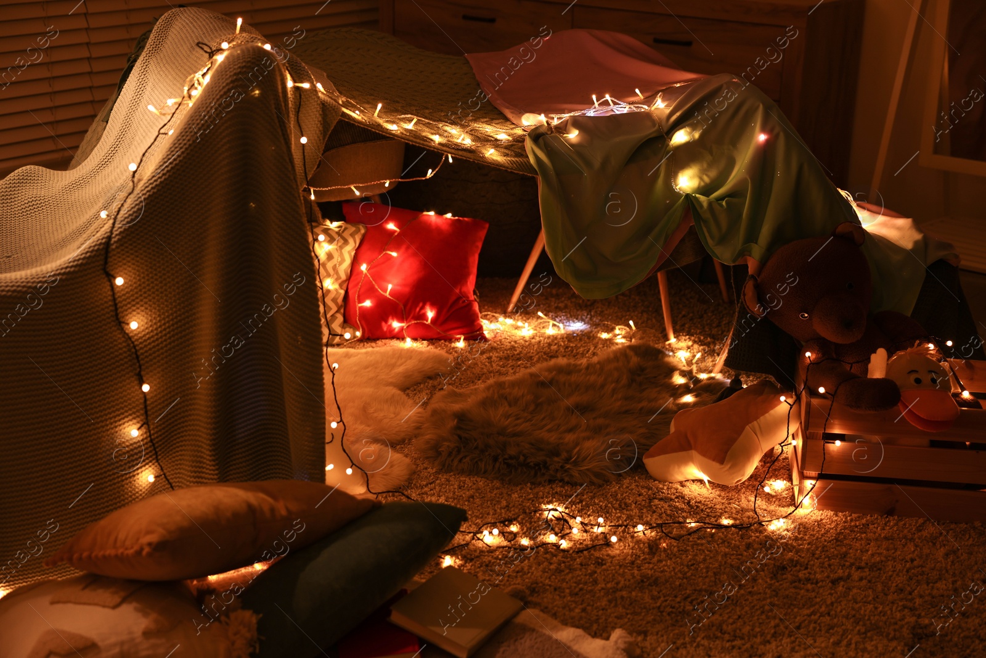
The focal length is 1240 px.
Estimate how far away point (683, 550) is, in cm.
304.0
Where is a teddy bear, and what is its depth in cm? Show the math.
Location: (831, 317)
Endpoints: (788, 243), (887, 407)
Span in the image = √((887 - 788)² + (407 - 243)²) = 192 px
Actual span ≈ 50.2 cm
Distance from the camera = focal length · actual span / span in the image = 1240 · 50.2 / 192 = 324.2 cm
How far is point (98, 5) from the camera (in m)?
4.29
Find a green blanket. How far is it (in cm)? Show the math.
Location: (698, 174)
Endpoints: (538, 174), (920, 258)
Span in the image = √((920 - 538)² + (258 - 174)²) = 391 px
Actual span ≈ 110.8 cm
Distance from the camera = focal length · actual span / span in the image = 1240 · 110.8 / 391 = 351.4 cm
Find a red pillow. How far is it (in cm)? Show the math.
Location: (414, 274)
Endpoints: (347, 202), (474, 338)
Span in the image = √((474 - 347)² + (338 - 202)²) = 186 px
Actual span ≈ 59.6 cm
Distance from the camera = focal length · actual span / span in the image = 1240 · 59.6 / 186 = 397.3 cm
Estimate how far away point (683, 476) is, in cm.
326.0
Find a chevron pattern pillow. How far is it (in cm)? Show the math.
Location: (335, 275)
Endpoints: (333, 345), (338, 222)
Span in the image = √((338 - 333)² + (345 - 222)²) = 123 px
Actual span ≈ 38.3 cm
Distance from the camera = focal length · actual span / span in the image = 1240 · 38.3 / 123 = 386.1 cm
